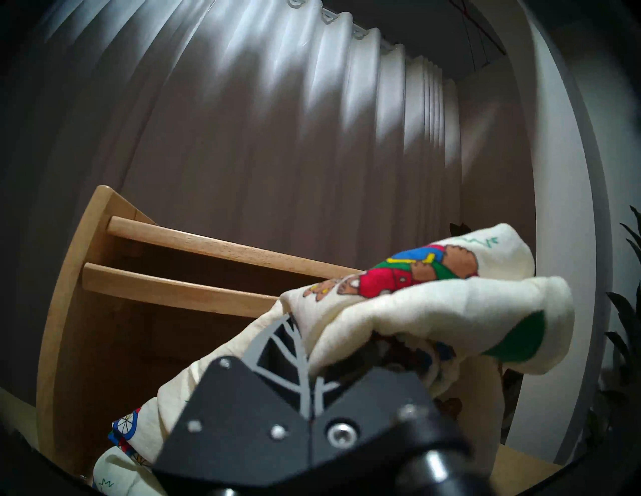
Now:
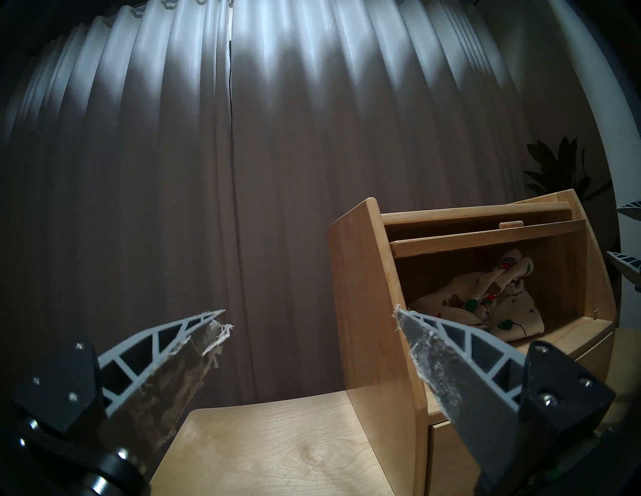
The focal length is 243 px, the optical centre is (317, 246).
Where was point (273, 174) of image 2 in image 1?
[179, 163]
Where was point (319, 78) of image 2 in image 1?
[272, 89]
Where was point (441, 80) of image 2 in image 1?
[390, 138]
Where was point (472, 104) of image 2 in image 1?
[411, 171]
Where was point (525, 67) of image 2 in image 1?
[478, 152]
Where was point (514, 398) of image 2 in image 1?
on the gripper
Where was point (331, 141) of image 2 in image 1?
[257, 153]
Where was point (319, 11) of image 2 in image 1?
[301, 29]
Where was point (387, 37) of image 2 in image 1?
[355, 79]
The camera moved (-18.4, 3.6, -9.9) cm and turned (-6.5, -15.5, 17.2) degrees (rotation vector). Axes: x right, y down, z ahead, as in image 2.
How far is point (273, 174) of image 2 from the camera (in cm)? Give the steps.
Same point in image 1: (179, 163)
Lens distortion: too large to triangulate
Depth by eye ≈ 111.8 cm
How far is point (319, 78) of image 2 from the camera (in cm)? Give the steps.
Same point in image 1: (272, 89)
Lens distortion: too large to triangulate
Depth by eye ≈ 120.5 cm
